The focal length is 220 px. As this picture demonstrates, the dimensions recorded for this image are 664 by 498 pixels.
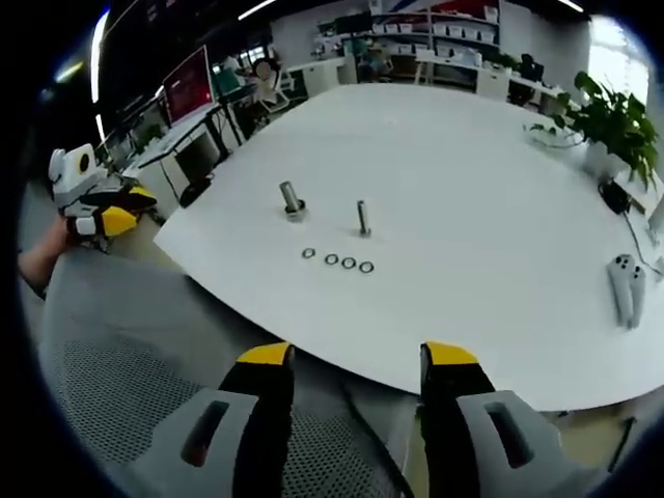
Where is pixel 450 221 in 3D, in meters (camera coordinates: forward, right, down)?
(0.305, 0.153, -0.041)

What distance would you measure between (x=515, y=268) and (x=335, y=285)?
25.0cm

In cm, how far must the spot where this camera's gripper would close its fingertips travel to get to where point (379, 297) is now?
13.0

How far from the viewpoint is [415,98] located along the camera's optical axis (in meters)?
0.696

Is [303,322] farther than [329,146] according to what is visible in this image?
No

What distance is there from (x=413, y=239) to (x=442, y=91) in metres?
0.914

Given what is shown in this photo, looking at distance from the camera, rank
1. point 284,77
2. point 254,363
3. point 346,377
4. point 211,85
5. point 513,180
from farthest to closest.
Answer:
point 284,77 > point 211,85 > point 513,180 > point 346,377 > point 254,363

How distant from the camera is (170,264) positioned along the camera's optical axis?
0.360 meters

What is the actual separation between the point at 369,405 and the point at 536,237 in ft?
1.131

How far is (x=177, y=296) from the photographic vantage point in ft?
1.011

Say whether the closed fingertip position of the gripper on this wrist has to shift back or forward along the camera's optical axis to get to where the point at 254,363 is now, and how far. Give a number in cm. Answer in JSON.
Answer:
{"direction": "back", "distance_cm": 4.9}

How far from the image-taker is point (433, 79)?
3491 mm

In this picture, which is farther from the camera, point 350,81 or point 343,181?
point 350,81

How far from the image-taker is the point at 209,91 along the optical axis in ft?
1.535

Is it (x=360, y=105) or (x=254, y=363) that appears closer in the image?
(x=254, y=363)

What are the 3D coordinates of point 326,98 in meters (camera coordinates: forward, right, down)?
(0.840, -0.107, -0.698)

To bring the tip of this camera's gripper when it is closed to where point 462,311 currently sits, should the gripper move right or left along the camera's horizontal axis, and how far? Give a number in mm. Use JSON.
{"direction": "right", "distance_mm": 120}

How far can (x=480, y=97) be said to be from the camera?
718 millimetres

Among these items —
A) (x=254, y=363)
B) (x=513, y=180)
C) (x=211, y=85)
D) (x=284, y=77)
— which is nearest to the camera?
(x=254, y=363)

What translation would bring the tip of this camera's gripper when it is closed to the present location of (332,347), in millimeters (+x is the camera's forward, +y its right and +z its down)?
(100, -30, 54)

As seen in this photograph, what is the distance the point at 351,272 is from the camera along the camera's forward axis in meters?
0.282

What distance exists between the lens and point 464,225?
0.974 ft

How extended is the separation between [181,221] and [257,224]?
0.932ft

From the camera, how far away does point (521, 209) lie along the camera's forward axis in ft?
0.978

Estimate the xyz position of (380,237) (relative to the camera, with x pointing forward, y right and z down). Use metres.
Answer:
(0.308, 0.043, -0.016)

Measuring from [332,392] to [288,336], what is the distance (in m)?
0.085

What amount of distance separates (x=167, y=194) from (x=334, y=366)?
2.168 metres
